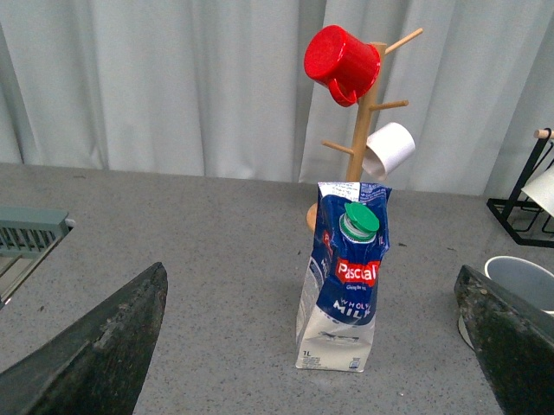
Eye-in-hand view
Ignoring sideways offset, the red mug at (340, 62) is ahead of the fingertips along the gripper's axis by 14 in.
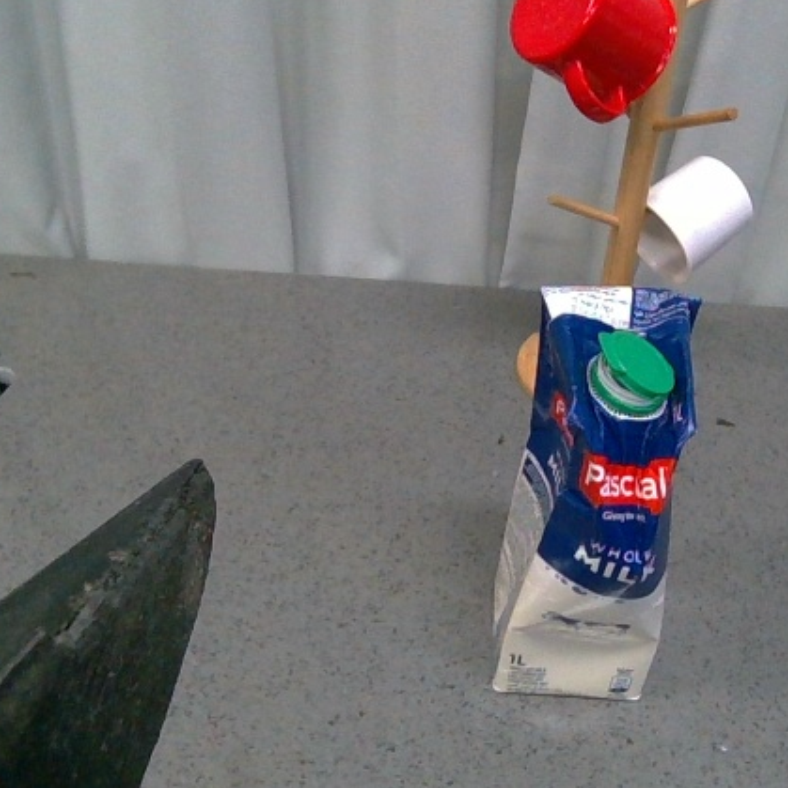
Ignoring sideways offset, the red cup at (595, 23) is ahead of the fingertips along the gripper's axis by 14 in.
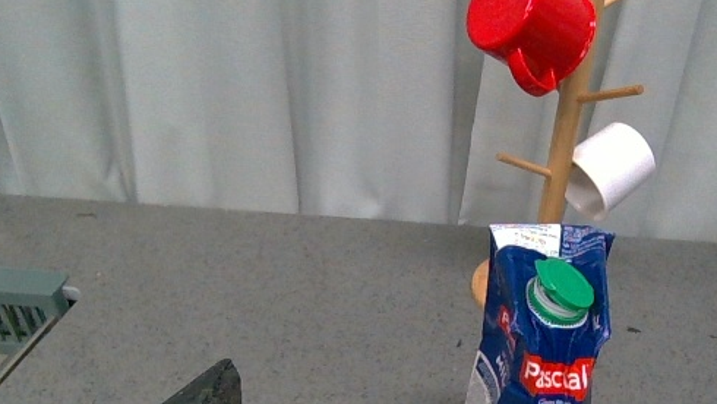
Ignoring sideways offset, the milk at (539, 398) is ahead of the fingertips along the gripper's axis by 5 in.
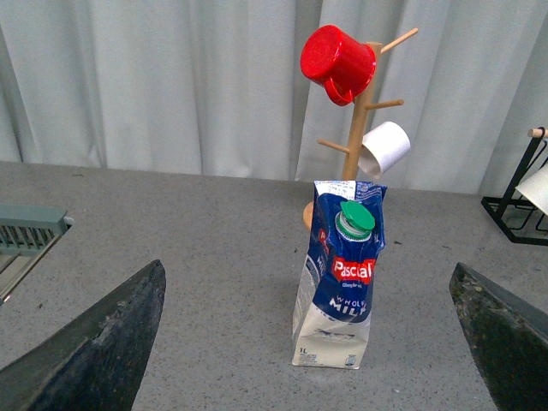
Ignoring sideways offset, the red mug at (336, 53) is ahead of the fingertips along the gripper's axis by 14 in.
